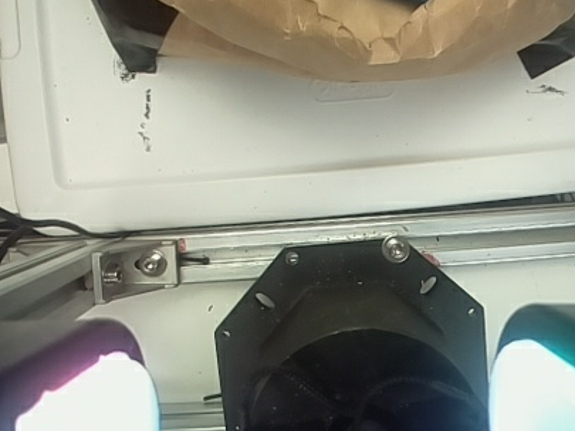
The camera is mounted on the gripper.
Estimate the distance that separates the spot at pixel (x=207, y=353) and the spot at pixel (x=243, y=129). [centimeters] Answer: My estimate is 15.3 cm.
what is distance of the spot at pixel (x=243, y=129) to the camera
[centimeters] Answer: It's roughly 27.4 cm from the lens.
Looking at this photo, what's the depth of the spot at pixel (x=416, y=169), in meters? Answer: It's roughly 0.269 m from the lens.
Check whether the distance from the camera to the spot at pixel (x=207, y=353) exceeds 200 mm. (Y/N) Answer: Y.
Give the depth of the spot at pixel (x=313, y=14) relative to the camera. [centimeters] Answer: I'd say 14.0 cm.
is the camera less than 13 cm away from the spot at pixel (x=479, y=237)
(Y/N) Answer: N.
